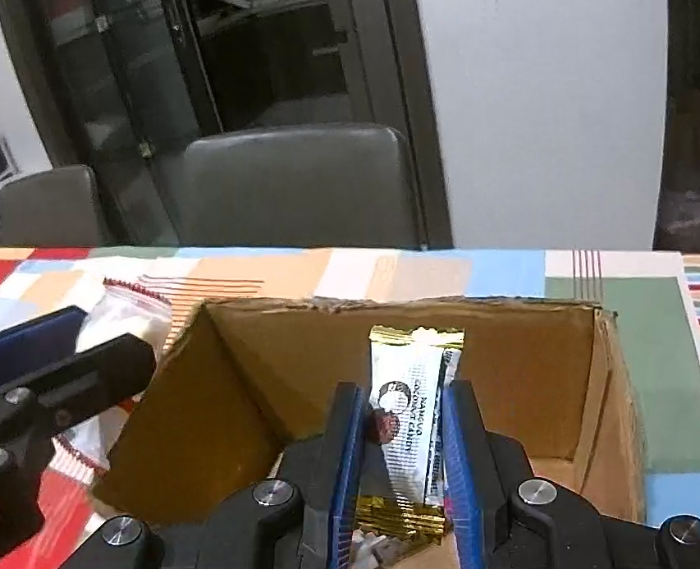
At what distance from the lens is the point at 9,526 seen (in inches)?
2.91

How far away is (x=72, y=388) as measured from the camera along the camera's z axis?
0.391ft

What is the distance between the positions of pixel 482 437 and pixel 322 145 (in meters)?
0.57

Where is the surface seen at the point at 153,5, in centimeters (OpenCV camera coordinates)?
(-65.5, -87.4, 135.8)

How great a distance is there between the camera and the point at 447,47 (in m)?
1.11

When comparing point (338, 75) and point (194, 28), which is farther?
point (338, 75)

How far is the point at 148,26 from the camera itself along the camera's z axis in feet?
4.64

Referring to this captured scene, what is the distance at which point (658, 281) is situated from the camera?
1.388 feet

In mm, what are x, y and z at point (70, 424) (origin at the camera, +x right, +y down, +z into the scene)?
(-73, 36, 113)

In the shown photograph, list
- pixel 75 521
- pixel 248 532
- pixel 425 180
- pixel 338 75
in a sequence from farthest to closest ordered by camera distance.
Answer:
1. pixel 338 75
2. pixel 425 180
3. pixel 75 521
4. pixel 248 532

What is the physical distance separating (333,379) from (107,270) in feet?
1.73

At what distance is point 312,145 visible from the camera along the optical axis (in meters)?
0.64

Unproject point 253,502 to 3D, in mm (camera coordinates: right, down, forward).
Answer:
(-17, 37, 79)

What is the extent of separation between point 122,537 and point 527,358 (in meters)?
0.23

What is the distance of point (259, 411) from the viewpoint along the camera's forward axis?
14.03 inches

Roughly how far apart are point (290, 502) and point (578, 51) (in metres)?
1.21

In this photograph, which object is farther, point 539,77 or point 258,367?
point 539,77

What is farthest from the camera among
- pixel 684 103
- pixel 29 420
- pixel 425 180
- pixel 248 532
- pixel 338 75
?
pixel 338 75

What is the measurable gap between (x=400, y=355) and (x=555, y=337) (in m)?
0.15

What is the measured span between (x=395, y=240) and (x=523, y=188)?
817mm

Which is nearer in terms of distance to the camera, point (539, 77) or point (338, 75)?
point (539, 77)

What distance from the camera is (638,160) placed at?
1117mm

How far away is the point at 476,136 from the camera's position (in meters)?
1.24
